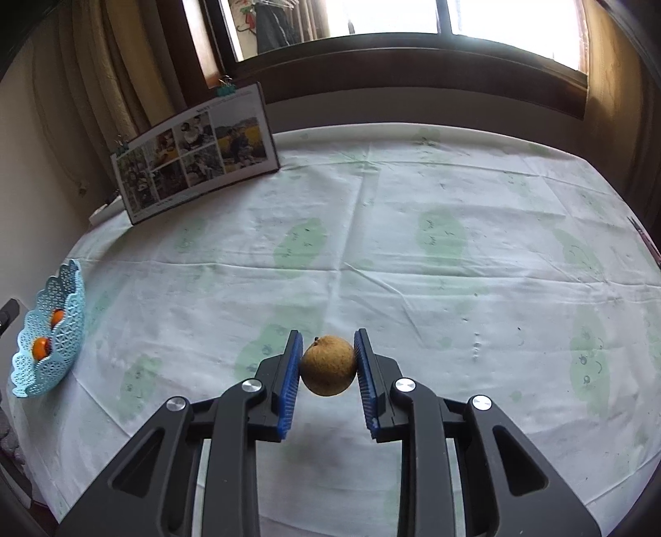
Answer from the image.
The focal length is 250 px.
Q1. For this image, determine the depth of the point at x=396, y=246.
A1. roughly 20.0 cm

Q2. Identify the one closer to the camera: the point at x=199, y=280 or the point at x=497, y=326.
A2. the point at x=497, y=326

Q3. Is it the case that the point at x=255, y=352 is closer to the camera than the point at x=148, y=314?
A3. yes

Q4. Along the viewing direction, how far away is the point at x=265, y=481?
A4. roughly 10.0 cm

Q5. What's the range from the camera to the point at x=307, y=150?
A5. roughly 37.2 cm

